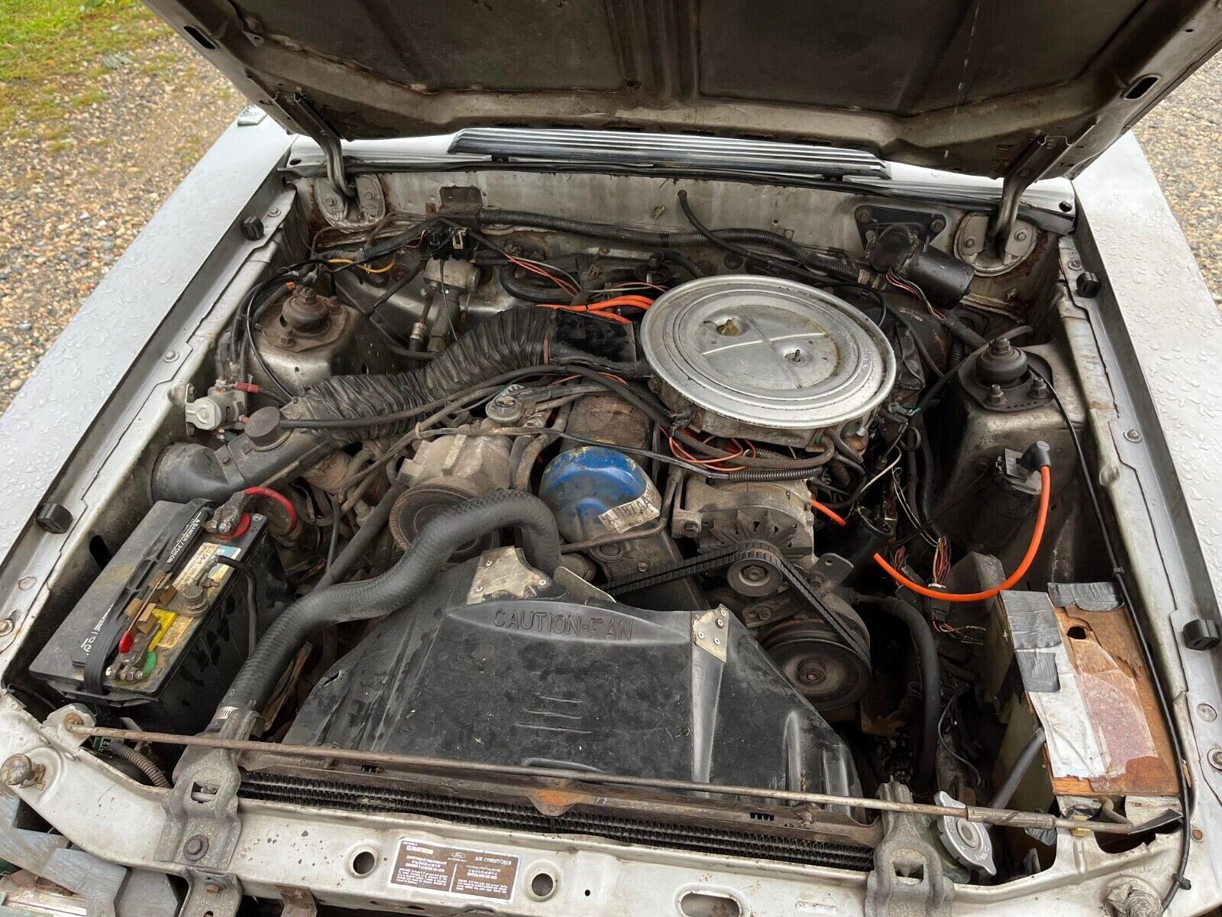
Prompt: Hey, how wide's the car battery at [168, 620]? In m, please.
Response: 0.190 m

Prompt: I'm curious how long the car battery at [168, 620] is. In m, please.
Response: 0.283 m

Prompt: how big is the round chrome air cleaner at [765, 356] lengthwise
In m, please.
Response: 0.319 m

